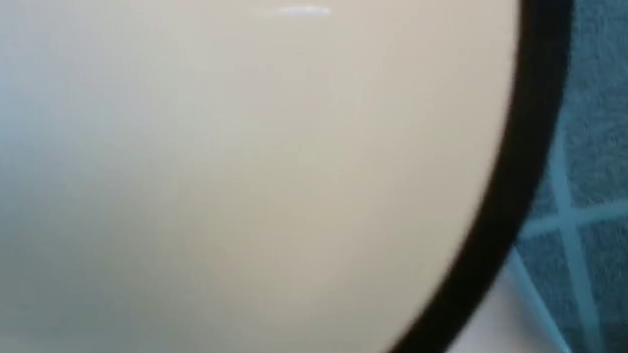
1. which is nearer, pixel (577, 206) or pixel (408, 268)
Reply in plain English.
Comparing pixel (577, 206) with pixel (408, 268), the nearer to the camera is pixel (408, 268).
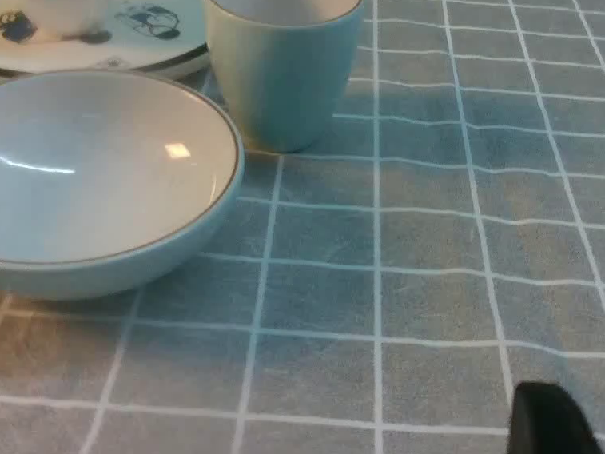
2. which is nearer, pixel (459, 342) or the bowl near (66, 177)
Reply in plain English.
Comparing pixel (459, 342) with the bowl near (66, 177), the nearer to the camera is pixel (459, 342).
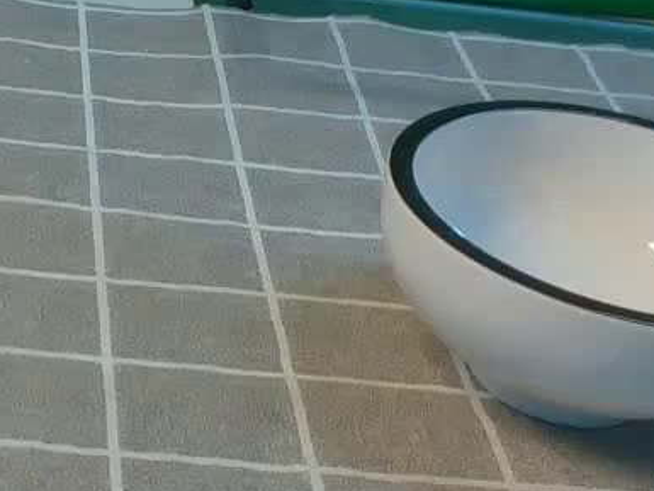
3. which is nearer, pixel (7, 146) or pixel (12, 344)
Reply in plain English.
Comparing pixel (7, 146) with pixel (12, 344), the nearer to the camera is pixel (12, 344).
